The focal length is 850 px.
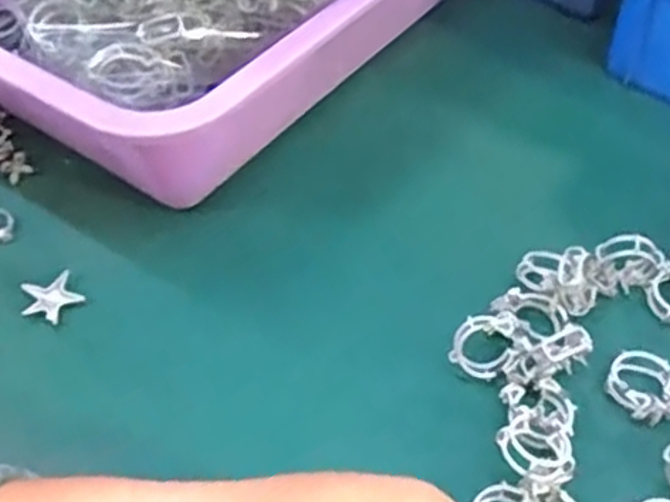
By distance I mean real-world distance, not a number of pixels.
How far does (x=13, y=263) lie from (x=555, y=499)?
0.812ft

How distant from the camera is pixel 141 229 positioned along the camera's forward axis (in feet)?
1.287

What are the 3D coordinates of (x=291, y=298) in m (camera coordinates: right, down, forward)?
(-0.019, 0.021, 0.376)

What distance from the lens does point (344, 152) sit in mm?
432

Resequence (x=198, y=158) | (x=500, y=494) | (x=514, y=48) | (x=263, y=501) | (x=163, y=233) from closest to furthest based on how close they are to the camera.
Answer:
(x=263, y=501), (x=500, y=494), (x=198, y=158), (x=163, y=233), (x=514, y=48)

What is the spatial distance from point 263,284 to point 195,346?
41mm

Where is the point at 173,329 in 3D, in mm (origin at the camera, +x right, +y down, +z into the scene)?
(-68, 33, 364)

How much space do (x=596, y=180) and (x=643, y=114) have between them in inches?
2.39

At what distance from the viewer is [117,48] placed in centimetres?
35.6

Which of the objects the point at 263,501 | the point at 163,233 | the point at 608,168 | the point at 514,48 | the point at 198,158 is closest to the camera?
the point at 263,501

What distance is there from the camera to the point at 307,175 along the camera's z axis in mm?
420

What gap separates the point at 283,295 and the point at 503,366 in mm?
102

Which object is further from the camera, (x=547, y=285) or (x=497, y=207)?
(x=497, y=207)

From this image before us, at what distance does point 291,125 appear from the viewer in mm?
437

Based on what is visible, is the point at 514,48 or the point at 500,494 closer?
the point at 500,494

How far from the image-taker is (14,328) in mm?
354

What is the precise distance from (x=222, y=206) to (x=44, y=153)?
0.092m

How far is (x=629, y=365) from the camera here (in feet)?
1.118

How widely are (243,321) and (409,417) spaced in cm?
8.3

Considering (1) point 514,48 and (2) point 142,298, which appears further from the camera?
(1) point 514,48

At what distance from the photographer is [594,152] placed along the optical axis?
44.2 centimetres

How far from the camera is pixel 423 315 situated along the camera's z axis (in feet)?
1.250

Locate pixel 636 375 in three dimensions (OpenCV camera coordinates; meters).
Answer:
(0.122, 0.050, 0.339)
